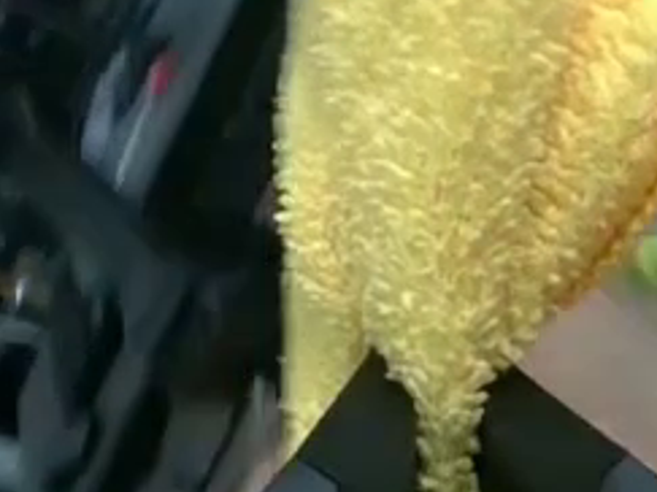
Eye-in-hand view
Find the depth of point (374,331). Around 9.5 centimeters.
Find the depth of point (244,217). Around 89.6 centimeters.
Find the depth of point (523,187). Around 9.2 centimeters.
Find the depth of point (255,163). Around 89.6 centimeters.
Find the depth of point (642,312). Around 40.3 centimeters.
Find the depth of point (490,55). Around 9.1 centimeters.
